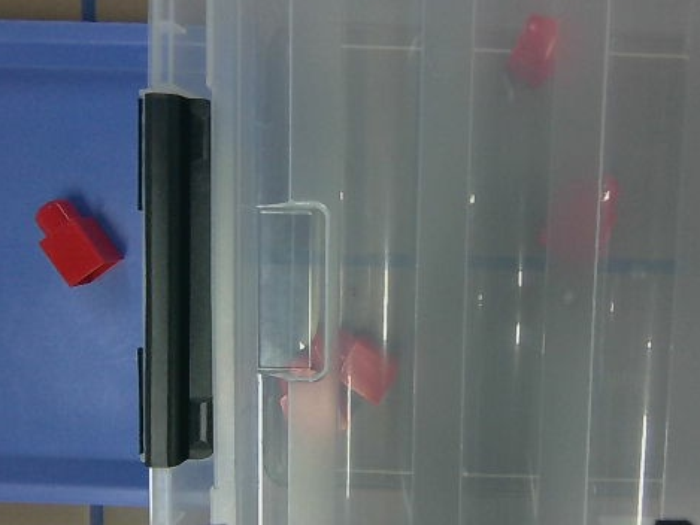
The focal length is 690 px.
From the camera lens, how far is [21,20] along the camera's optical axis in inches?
18.14

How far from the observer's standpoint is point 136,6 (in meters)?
0.480

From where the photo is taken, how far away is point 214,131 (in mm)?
321

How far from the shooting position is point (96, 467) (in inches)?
19.73

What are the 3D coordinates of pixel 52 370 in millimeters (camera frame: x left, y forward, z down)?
(211, 501, 77)

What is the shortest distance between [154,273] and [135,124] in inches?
8.01

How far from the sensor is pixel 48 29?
0.457 meters

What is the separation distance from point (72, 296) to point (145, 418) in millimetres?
208

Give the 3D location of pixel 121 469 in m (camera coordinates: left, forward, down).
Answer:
(0.163, 0.499, 0.148)

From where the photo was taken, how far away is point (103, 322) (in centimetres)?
49.5

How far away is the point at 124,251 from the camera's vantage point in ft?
1.604

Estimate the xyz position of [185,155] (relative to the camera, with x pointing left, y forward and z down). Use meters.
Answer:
(0.073, 0.315, -0.047)

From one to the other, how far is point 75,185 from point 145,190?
0.200 m

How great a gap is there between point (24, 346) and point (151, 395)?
0.231 m

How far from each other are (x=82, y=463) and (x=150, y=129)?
0.979ft

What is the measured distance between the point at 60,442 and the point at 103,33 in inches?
11.23

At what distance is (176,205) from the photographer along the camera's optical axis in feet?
1.030

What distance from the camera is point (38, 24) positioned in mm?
458
